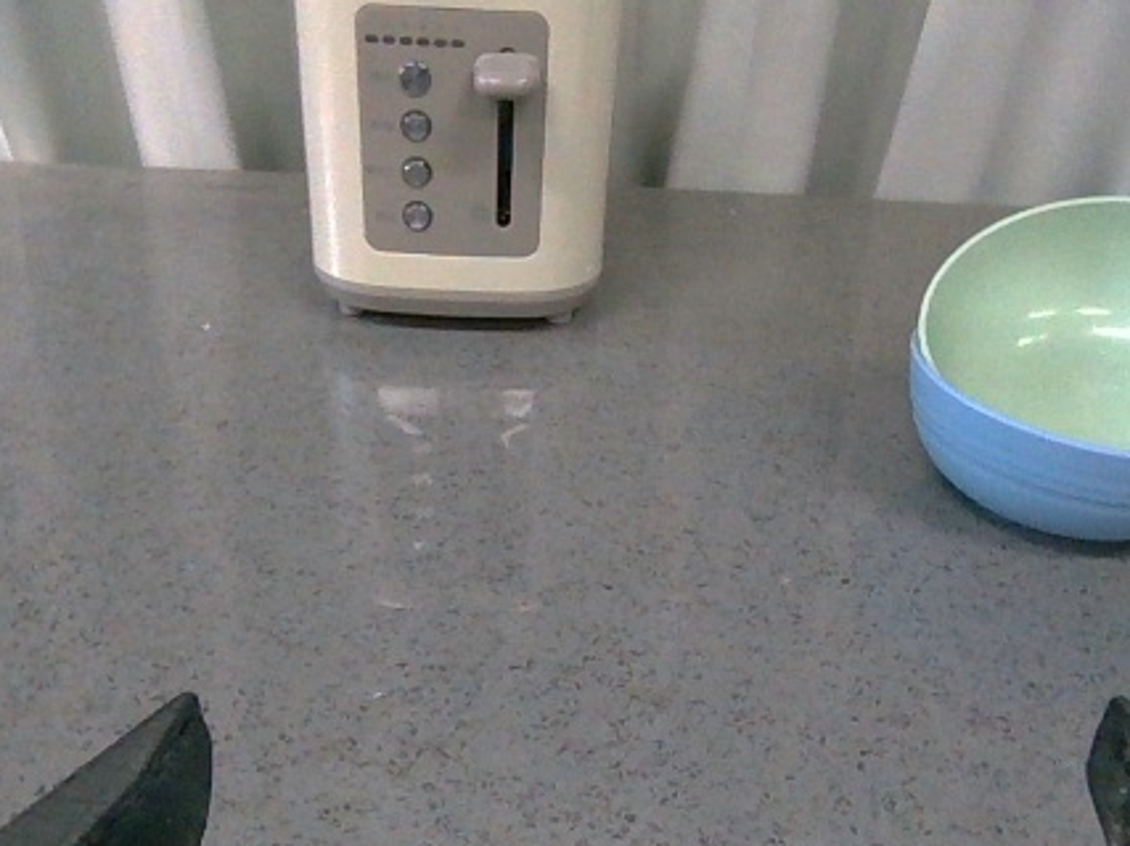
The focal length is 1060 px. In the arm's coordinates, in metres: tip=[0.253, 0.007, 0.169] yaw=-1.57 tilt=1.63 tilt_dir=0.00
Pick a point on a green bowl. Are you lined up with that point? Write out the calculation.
Green bowl: pixel (1120, 323)
Where the gripper would land if lowered vertically: below the picture
Offset right in the picture ≈ 0.236 m
Offset up in the picture ≈ 0.342 m
Picture right, in the arm's axes = (cos(yaw), sin(yaw)) = (cos(-1.57), sin(-1.57)) = (0.001, -1.000)
Picture up, in the arm's axes = (-sin(yaw), cos(yaw)) = (1.000, 0.001)
Move = offset right × picture right + offset up × picture up = 0.236 × (0.001, -1.000) + 0.342 × (1.000, 0.001) = (0.342, -0.236) m
Goal = tip + move = (0.253, 0.007) + (0.342, -0.236) = (0.595, -0.229) m
Distance to move = √(0.342² + (-0.236)²) = 0.416 m
Lined up (within 0.02 m)? 0.416 ≥ 0.02, so no
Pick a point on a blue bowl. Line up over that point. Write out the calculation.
Blue bowl: pixel (1046, 482)
Where the gripper would land if lowered vertically: below the picture
Offset right in the picture ≈ 0.171 m
Offset up in the picture ≈ 0.249 m
Picture right, in the arm's axes = (cos(yaw), sin(yaw)) = (cos(-1.57), sin(-1.57)) = (0.001, -1.000)
Picture up, in the arm's axes = (-sin(yaw), cos(yaw)) = (1.000, 0.001)
Move = offset right × picture right + offset up × picture up = 0.171 × (0.001, -1.000) + 0.249 × (1.000, 0.001) = (0.249, -0.171) m
Goal = tip + move = (0.253, 0.007) + (0.249, -0.171) = (0.502, -0.164) m
Distance to move = √(0.249² + (-0.171)²) = 0.302 m
Already lined up (within 0.02 m)? 0.302 ≥ 0.02, so no
